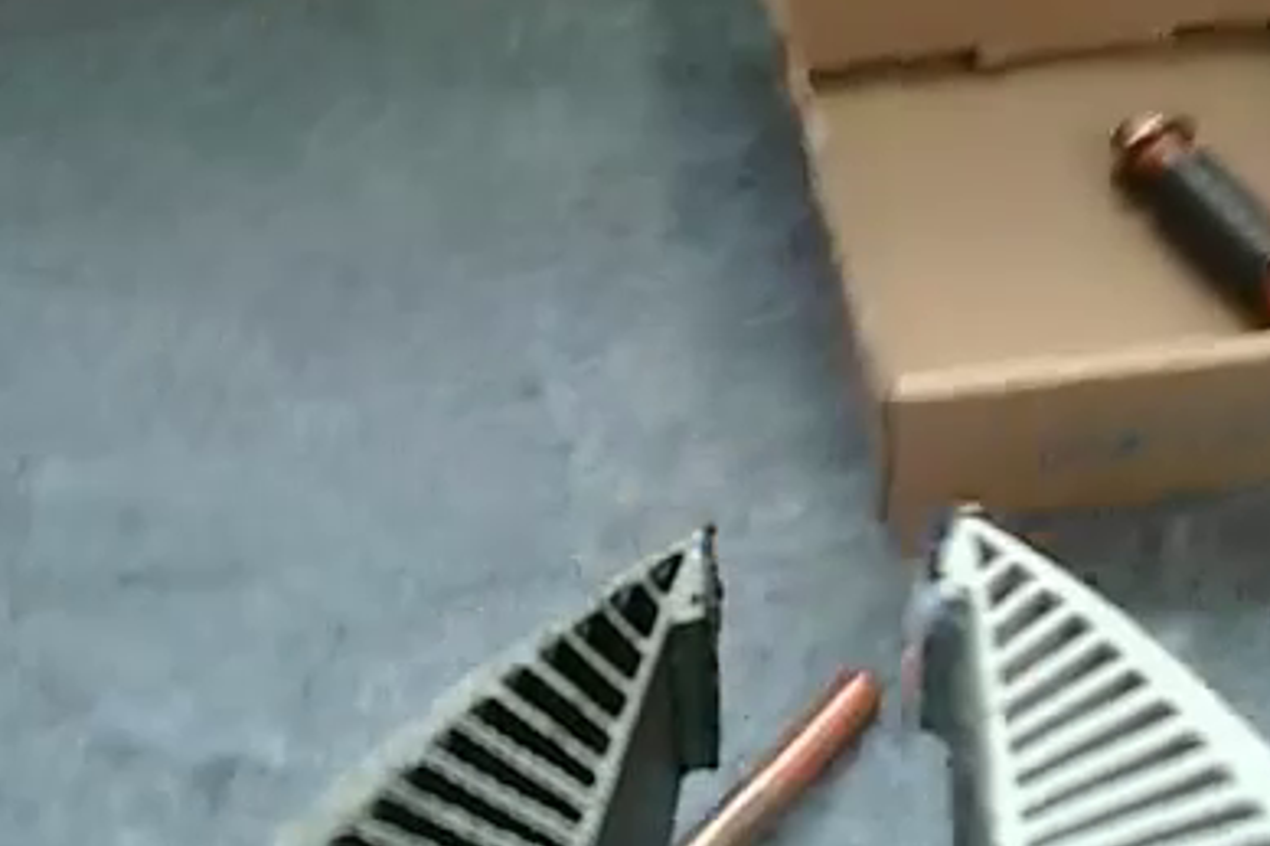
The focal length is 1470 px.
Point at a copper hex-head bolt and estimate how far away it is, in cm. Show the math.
Location: (1206, 210)
Endpoints: (1187, 257), (1255, 197)
Apparent size = √((1255 - 1187)² + (257 - 197)²) = 91 px
Physical size ≈ 2.0 cm
Depth = focal length · physical size / apparent size = 1470 · 2.0 / 91 = 32.3 cm
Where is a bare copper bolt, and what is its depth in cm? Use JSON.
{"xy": [837, 723], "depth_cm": 26.7}
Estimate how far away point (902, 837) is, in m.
0.26
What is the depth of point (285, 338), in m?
0.33
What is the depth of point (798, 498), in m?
0.30
